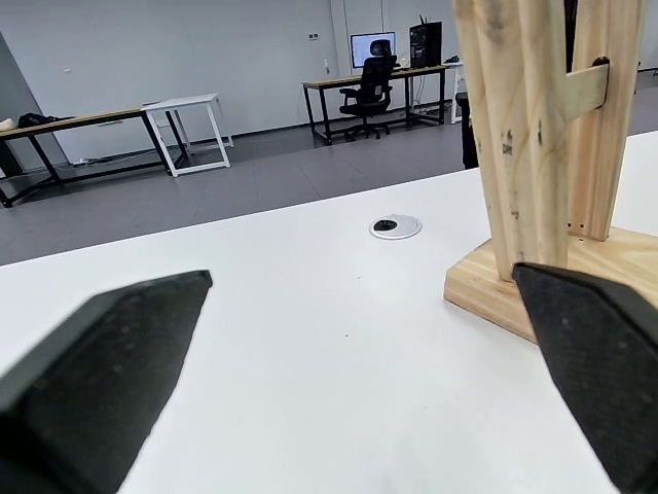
The camera's distance to the round grommet at (396, 225) comes out to 16 inches.
Seen from the camera, the seat board at (481, 281) lies at a depth of 10 inches.
Between the round grommet at (396, 225) and the white bench at (257, 339), the distance is 9 inches.
